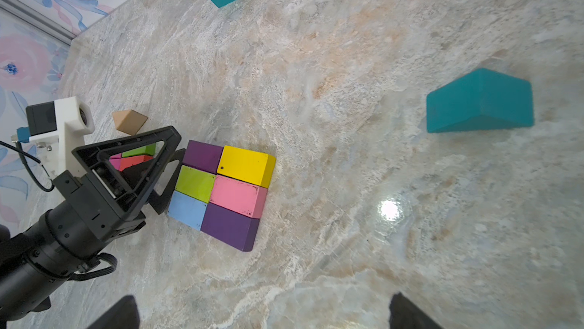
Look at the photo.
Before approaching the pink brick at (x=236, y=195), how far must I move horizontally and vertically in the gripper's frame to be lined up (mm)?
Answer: 33 millimeters left, 55 millimeters down
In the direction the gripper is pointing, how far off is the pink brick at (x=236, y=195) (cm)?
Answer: 15.5 centimeters
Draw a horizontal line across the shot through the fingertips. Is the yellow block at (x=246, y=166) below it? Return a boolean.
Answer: false
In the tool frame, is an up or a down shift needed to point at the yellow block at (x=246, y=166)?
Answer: down
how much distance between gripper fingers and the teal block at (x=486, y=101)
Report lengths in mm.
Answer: 172 millimeters
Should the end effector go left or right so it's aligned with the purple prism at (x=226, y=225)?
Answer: left
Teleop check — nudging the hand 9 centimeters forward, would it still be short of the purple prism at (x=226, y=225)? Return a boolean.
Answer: true
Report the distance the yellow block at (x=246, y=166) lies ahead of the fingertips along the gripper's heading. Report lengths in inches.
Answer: 6.7 inches
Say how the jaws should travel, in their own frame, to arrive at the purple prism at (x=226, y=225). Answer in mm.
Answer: 43 millimeters left, 79 millimeters down, 141 millimeters forward
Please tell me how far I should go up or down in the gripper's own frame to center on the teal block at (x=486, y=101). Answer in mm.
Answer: 49 millimeters up
